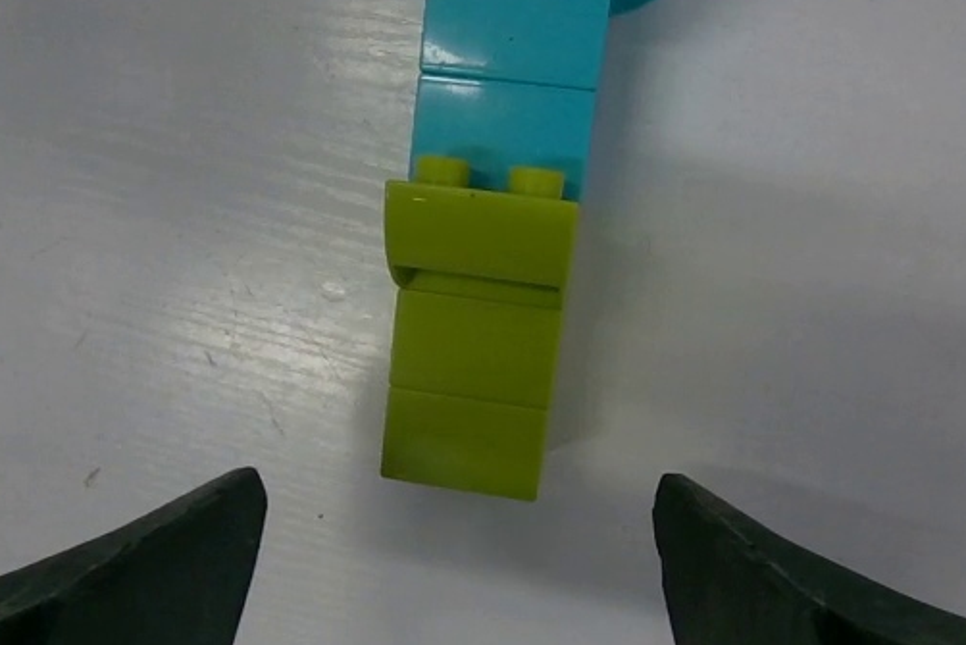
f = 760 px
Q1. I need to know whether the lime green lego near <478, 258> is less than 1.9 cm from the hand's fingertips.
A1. nope

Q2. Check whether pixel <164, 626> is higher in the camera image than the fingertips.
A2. nope

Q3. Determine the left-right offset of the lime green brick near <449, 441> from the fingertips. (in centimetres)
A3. left by 0.1

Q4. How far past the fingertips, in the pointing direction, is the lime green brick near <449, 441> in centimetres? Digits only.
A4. 0.6

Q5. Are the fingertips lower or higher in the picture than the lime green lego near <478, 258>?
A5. lower

